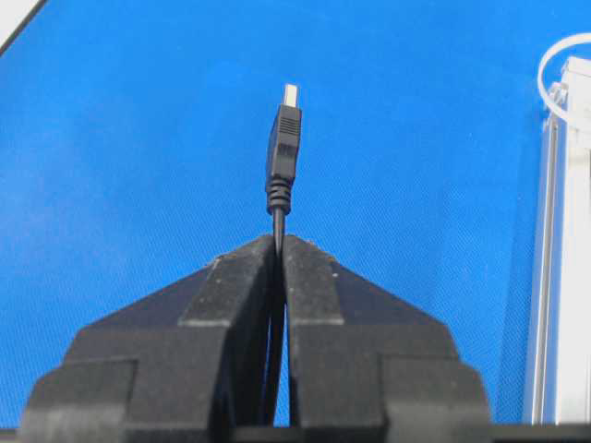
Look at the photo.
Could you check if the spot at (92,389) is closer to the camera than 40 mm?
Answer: No.
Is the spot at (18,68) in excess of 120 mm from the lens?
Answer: Yes.
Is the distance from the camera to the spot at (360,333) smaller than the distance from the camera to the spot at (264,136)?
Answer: Yes.
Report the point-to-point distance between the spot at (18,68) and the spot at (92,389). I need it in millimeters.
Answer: 281 mm.
